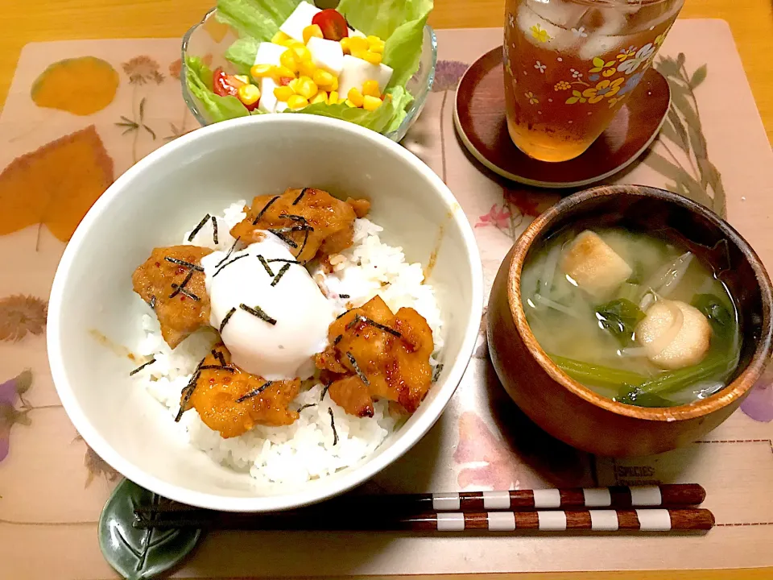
Planning a pinch grasp on the wooden saucer at (x=563, y=174): how wide is it? A rough figure will do. 10 cm
what length is the glass salad bowl at (x=223, y=37)
A rough figure will do. 13 cm
I want to know how far the glass salad bowl at (x=223, y=37) is from the camera. A rough figure will do. 42 cm
Ignoring perspective, which is bigger, the chopstick at (x=440, y=520) or the grilled chicken piece at (x=303, y=221)? the chopstick
